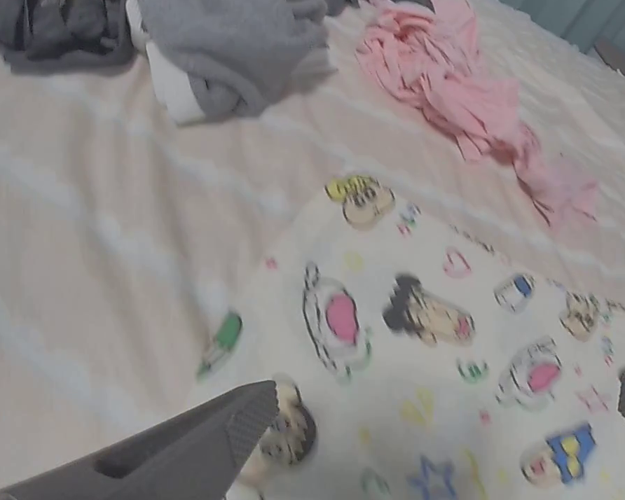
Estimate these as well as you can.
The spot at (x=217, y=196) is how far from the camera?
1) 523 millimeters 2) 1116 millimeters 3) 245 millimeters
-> 3) 245 millimeters
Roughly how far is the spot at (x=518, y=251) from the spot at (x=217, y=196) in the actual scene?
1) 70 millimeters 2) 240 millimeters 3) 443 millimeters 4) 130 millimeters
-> 2) 240 millimeters
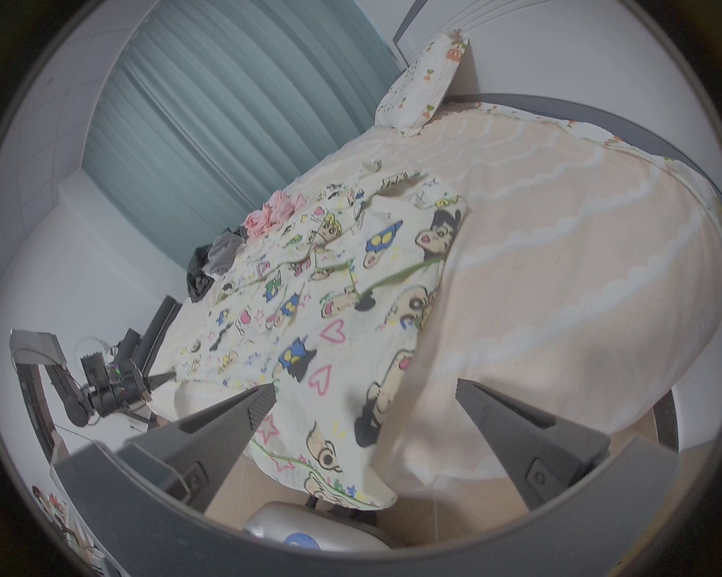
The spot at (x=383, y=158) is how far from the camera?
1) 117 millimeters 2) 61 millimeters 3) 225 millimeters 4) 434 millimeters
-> 4) 434 millimeters
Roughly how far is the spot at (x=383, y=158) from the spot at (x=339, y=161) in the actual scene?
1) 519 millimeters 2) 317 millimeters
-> 2) 317 millimeters
